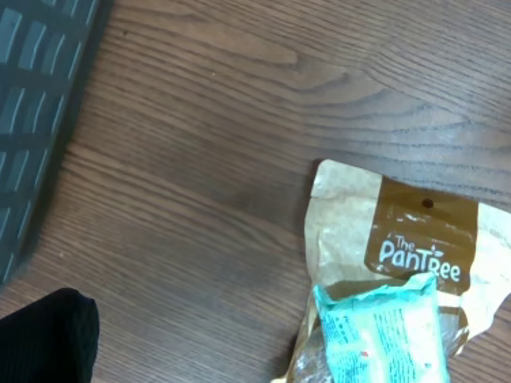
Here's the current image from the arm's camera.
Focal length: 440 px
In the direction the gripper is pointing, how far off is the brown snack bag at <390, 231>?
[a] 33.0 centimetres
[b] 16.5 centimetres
[b] 16.5 centimetres
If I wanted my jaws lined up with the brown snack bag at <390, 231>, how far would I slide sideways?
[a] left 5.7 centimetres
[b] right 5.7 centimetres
[b] right 5.7 centimetres
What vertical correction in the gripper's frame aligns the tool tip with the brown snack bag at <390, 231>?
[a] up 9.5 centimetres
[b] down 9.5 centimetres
[b] down 9.5 centimetres
